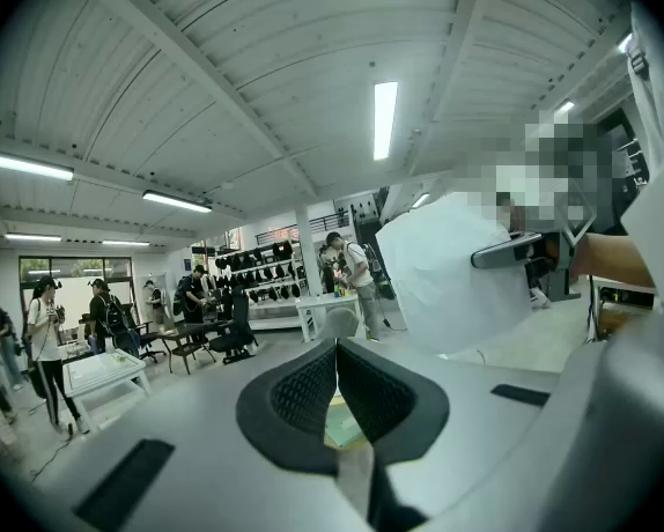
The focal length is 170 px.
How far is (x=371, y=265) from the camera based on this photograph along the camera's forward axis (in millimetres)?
2190

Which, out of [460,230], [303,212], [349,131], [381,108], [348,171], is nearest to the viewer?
[460,230]

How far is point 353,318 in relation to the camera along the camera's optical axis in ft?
5.01

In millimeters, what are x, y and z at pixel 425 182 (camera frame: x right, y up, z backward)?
(2453, 2182, -3983)

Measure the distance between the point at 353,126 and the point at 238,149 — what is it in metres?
1.50

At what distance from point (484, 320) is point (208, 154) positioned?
2.76 meters

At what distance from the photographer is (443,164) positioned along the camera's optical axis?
2.97 meters

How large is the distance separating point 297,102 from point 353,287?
2249 mm

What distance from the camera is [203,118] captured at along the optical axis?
1.15 meters

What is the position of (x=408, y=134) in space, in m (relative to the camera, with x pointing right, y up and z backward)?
(1.156, 1.948, -2.090)

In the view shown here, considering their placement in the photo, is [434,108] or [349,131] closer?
[434,108]

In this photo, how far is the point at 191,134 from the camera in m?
1.28

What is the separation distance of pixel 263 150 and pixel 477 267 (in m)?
2.57

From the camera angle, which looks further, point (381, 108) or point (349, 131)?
point (349, 131)

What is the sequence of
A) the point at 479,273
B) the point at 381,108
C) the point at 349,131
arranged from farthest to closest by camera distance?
the point at 349,131 → the point at 381,108 → the point at 479,273

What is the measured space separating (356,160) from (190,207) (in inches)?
109.96

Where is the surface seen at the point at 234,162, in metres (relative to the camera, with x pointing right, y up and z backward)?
(-1.365, 1.432, -2.013)

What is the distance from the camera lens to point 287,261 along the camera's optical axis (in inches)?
126.23

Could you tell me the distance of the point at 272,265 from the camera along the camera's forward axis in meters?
3.27

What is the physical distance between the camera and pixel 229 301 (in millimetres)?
2751

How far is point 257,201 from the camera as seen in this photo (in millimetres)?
3505

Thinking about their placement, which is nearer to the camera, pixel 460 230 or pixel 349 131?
pixel 460 230

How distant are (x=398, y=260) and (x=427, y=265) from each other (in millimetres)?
52
